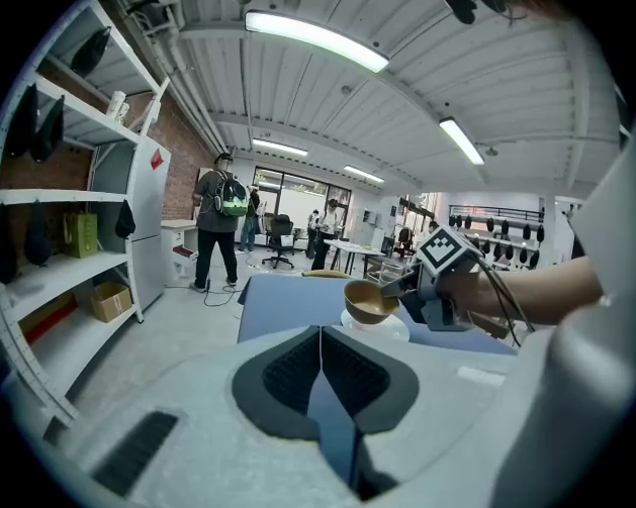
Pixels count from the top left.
The bowl at [366, 300] and point [411, 120]: which of them is farther from the lens?
A. the bowl at [366, 300]
B. point [411, 120]
Answer: B. point [411, 120]
How far from the white plate at [392, 326] is the bowl at [366, 300]?
A. 0.37 metres
B. 0.04 metres
C. 0.18 metres
D. 0.09 metres
Answer: D. 0.09 metres
Is point [258, 159] nearer the camera than the white plate at [392, 326] is?
A. Yes
B. No
Answer: B. No
I'd like to know which is nearer the camera: point [373, 304] or point [246, 176].
A. point [373, 304]
B. point [246, 176]
Answer: A. point [373, 304]
How far does the camera sit from point [351, 147]?
A. 1.98 metres
B. 0.85 metres
C. 1.30 metres
D. 3.03 metres
Answer: D. 3.03 metres
Of point [396, 140] and point [308, 201], which one is farther from the camera?
A. point [308, 201]
B. point [396, 140]
Answer: A. point [308, 201]
